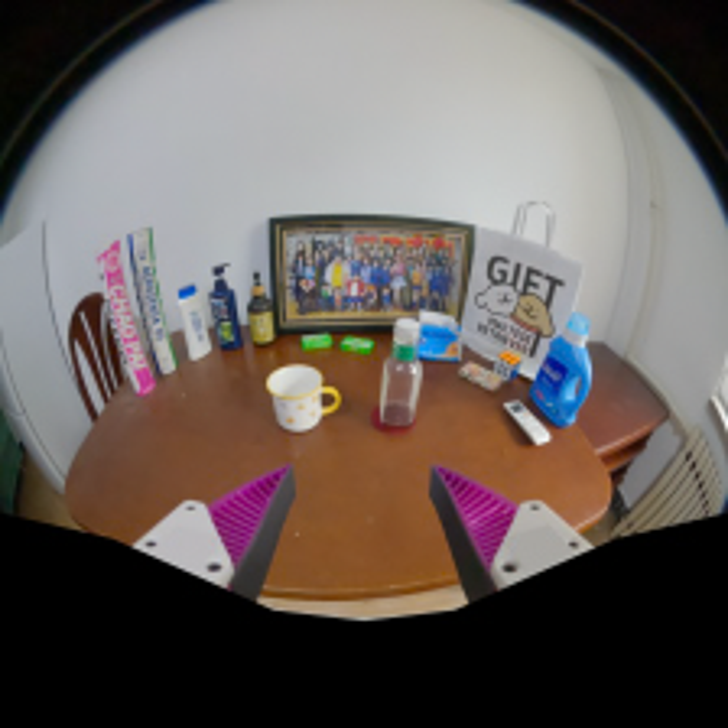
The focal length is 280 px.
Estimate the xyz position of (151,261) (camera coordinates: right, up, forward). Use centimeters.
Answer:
(-49.9, 23.4, 48.2)

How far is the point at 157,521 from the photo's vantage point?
297 mm

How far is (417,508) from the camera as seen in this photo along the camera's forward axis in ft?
1.244

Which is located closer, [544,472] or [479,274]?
[544,472]

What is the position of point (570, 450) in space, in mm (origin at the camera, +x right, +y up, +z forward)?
(431, -185, 459)

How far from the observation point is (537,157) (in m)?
0.650

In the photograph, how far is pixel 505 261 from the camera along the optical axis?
626 mm

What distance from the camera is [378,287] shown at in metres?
0.807

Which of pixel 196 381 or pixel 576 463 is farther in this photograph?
pixel 196 381

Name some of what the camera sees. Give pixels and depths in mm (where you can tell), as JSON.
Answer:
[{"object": "clear plastic bottle", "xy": [401, 381]}, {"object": "chair", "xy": [89, 339]}, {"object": "blue jug", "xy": [563, 372], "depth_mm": 496}, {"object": "round wooden table", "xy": [326, 489], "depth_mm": 404}, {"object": "remote", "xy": [528, 420], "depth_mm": 514}, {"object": "white mug", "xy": [300, 398], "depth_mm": 457}]

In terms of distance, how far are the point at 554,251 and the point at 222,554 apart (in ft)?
2.397

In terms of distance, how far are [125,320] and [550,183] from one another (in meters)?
1.362

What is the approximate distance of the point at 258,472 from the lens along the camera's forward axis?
417mm

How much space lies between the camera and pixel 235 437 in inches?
18.75

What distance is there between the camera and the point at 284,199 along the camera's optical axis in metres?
0.696

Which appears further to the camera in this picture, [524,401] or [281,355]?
[281,355]

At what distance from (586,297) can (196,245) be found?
1.556 m

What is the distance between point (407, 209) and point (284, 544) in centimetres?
86.3
